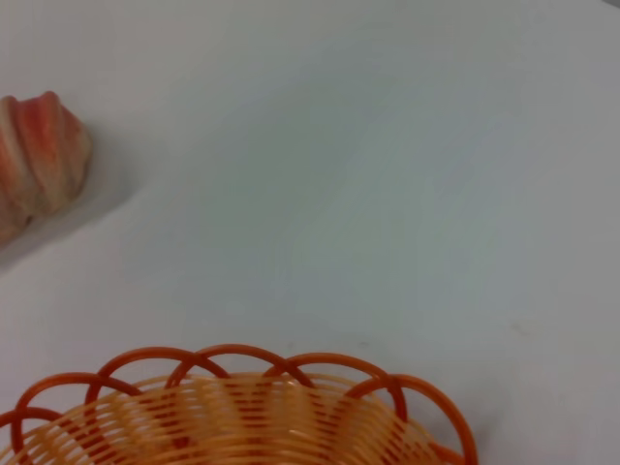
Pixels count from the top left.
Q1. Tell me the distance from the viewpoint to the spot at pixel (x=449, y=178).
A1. 268 mm

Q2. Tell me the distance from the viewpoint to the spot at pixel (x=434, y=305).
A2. 238 mm

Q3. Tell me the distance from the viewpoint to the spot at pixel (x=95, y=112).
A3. 312 mm

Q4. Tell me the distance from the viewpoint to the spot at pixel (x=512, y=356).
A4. 225 mm

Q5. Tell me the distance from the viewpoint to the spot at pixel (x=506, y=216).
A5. 255 mm

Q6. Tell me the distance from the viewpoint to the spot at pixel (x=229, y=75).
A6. 315 mm

